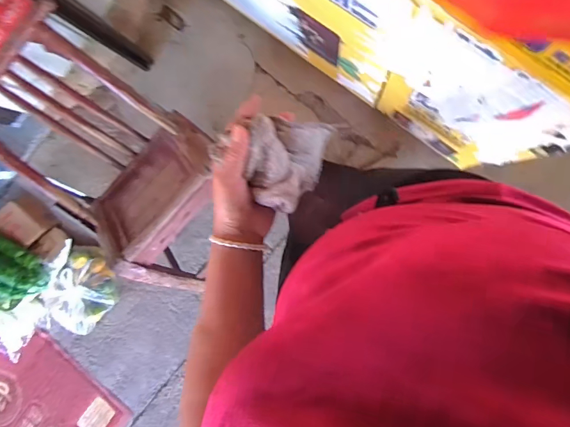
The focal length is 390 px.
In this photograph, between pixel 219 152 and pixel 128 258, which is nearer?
pixel 219 152

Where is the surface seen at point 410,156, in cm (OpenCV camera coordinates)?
(38.7, -17.5, 121.3)

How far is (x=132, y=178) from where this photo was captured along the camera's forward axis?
42.89 inches

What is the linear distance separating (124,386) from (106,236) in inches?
27.18

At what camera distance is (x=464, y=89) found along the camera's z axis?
27.34 inches

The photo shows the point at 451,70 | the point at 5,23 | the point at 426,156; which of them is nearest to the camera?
the point at 451,70

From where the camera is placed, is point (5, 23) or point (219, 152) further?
point (5, 23)

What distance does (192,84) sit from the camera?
1.264 meters

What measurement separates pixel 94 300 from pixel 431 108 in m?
1.227

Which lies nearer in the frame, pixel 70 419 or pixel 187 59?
pixel 187 59

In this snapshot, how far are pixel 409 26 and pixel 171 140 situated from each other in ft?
2.093

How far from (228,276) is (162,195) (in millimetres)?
670

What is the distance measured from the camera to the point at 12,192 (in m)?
1.402

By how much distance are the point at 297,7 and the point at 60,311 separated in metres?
1.275

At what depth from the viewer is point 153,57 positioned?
133.3 cm

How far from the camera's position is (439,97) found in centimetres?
80.0

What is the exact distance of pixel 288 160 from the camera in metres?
0.391

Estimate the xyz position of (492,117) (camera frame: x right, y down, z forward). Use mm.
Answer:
(378, -175, 715)

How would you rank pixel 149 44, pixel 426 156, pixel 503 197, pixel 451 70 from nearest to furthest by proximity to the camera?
pixel 503 197
pixel 451 70
pixel 426 156
pixel 149 44

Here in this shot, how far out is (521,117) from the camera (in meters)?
0.643

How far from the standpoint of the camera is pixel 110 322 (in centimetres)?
140.2

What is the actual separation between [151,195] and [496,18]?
859 mm

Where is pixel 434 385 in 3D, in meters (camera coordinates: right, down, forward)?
(0.058, 0.067, 0.153)
